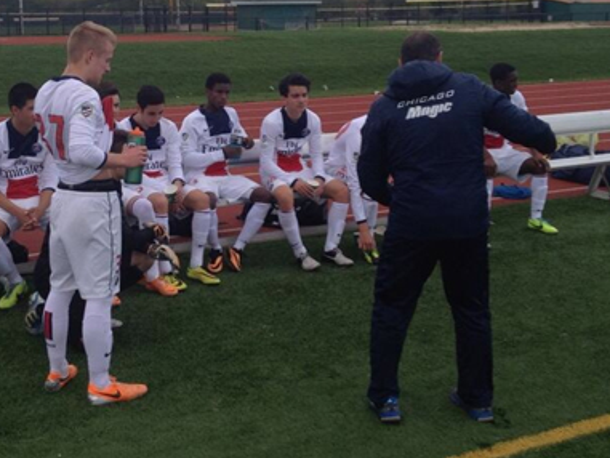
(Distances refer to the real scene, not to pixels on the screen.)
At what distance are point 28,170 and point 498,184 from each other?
5652 mm

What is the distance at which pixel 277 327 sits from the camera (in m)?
5.83

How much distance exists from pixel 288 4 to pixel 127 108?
24604 millimetres

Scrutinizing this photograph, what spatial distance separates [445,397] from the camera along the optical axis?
472 cm

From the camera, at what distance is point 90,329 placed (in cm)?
448

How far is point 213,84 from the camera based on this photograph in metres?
7.45

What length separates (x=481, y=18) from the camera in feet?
157

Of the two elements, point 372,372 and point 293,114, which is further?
point 293,114

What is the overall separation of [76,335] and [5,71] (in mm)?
20259

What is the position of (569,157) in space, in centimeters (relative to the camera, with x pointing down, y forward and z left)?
(-77, 1006, -286)

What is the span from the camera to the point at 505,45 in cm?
3291

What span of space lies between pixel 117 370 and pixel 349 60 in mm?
24492

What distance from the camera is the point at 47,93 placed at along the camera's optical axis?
434 cm

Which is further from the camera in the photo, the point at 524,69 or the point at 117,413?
the point at 524,69

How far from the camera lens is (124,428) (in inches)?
170

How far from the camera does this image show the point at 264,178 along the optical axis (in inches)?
300

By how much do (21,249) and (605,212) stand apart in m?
5.71

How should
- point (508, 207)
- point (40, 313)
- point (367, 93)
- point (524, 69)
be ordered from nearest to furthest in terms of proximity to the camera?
point (40, 313) → point (508, 207) → point (367, 93) → point (524, 69)

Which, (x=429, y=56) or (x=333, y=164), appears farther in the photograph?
(x=333, y=164)

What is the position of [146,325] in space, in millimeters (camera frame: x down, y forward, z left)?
(640, 5888, 1046)

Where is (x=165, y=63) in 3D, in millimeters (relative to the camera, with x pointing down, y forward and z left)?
(-4793, 25937, 4028)

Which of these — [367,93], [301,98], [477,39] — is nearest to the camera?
[301,98]

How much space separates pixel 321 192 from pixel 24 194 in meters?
2.41
